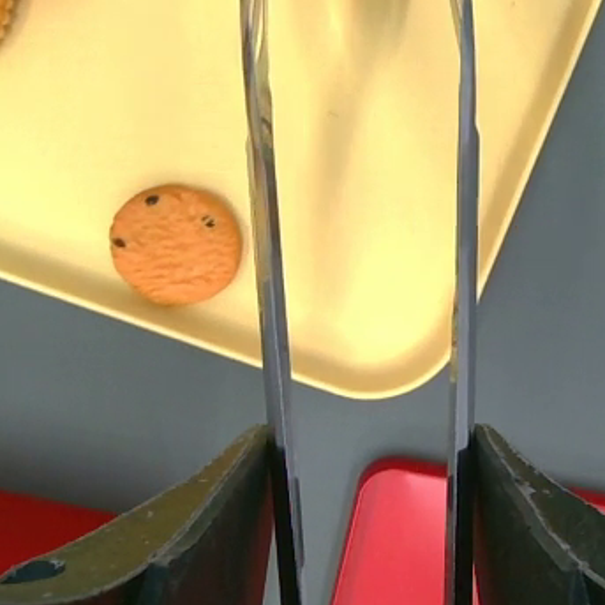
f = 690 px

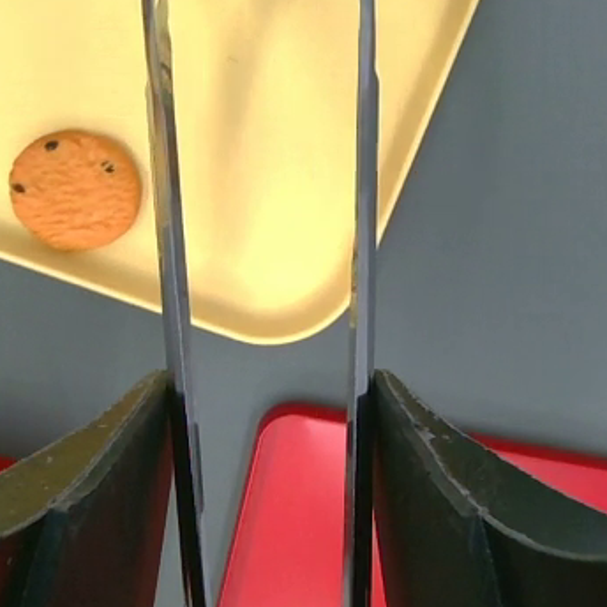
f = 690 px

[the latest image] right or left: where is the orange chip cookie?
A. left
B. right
A
